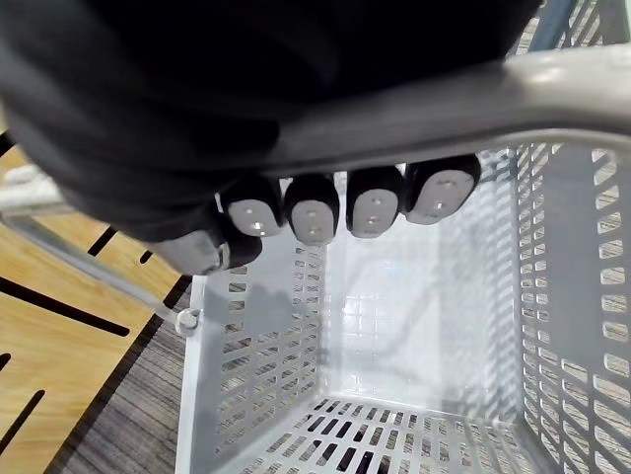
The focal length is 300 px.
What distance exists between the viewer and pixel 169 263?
9.3cm

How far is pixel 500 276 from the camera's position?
0.959ft

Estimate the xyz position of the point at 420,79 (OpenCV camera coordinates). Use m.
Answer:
(0.021, -0.032, 0.056)

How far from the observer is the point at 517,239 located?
0.291 meters

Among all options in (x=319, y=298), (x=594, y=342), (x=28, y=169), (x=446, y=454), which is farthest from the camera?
(x=319, y=298)

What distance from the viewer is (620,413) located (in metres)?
0.143

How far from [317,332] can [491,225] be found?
210mm

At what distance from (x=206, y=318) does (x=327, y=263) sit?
18.8cm

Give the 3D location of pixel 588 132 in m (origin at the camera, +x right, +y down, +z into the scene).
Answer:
(0.051, -0.021, 0.054)

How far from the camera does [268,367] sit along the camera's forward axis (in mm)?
249

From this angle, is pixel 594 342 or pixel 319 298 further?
pixel 319 298

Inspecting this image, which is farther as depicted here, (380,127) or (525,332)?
(525,332)

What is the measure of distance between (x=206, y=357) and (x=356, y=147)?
0.171m

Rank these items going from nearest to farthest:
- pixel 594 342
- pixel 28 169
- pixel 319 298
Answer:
pixel 28 169, pixel 594 342, pixel 319 298

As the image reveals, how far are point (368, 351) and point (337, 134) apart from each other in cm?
30.0

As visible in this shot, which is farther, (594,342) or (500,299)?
(500,299)

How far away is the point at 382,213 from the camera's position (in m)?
0.087

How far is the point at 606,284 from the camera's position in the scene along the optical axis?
0.154m

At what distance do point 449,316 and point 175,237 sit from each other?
29.5 centimetres

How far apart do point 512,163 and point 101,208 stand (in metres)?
0.352

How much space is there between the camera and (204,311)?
18.3 centimetres

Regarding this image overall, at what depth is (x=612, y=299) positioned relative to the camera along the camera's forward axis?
150 mm

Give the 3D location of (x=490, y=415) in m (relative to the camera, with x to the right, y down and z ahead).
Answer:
(0.170, 0.154, 0.279)
